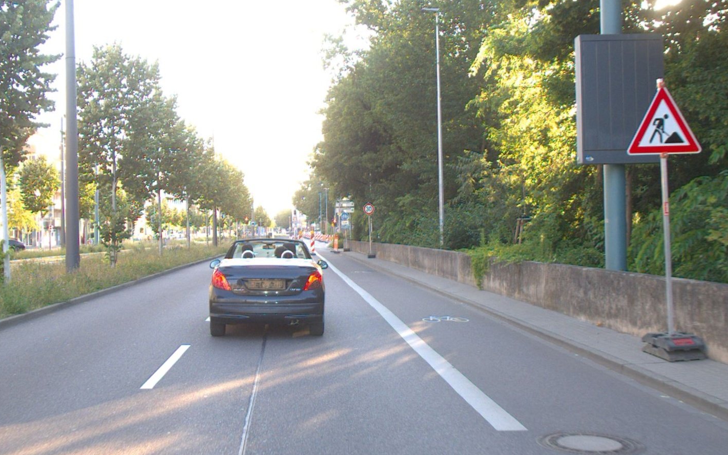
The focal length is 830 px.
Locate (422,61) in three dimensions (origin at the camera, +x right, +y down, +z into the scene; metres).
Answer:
(2.30, -6.15, 32.33)

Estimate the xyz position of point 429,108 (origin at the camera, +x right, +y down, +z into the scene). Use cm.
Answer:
(243, -422, 3092)

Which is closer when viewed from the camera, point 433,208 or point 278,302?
point 278,302

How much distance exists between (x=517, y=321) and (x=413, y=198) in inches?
1008

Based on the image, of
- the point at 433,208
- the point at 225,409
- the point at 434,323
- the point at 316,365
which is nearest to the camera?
the point at 225,409

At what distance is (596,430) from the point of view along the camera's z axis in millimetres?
6518

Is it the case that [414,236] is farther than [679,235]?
Yes

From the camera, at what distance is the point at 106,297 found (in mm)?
18758

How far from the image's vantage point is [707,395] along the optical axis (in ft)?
24.4

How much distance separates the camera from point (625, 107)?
13.0 meters

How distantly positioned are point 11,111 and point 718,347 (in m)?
14.6

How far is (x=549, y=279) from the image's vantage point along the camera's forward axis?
15.0 meters

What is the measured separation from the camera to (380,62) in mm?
32351

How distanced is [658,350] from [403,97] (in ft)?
70.8

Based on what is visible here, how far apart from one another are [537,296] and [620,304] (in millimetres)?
3970

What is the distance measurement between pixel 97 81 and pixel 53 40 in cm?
961

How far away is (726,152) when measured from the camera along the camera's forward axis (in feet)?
38.8

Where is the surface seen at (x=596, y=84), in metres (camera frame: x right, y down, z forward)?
(3.58, -2.10, 12.86)

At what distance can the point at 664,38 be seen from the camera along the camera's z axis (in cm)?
1521

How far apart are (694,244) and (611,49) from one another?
10.4 feet

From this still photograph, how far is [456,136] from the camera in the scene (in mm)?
30055

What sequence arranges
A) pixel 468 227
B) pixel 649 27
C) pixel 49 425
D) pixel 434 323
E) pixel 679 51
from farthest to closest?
pixel 468 227 → pixel 649 27 → pixel 679 51 → pixel 434 323 → pixel 49 425

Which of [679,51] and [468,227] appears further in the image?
[468,227]
